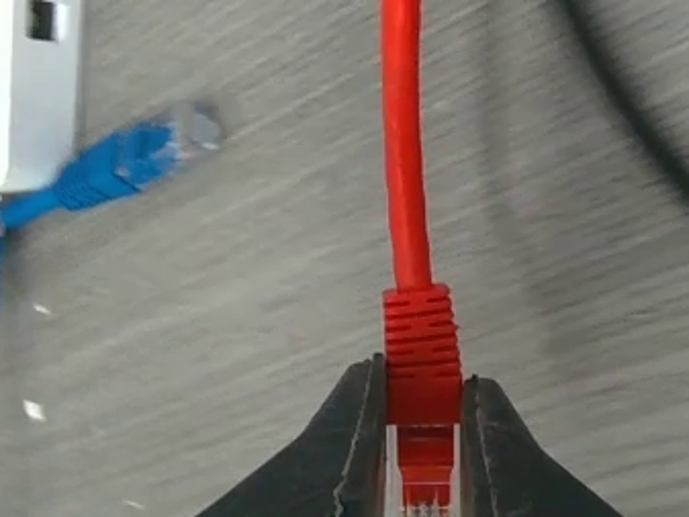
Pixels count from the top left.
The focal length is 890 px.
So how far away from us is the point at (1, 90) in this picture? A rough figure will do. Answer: 20 centimeters
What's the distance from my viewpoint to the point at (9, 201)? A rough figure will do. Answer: 22 centimeters
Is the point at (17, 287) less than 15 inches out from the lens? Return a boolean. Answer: true
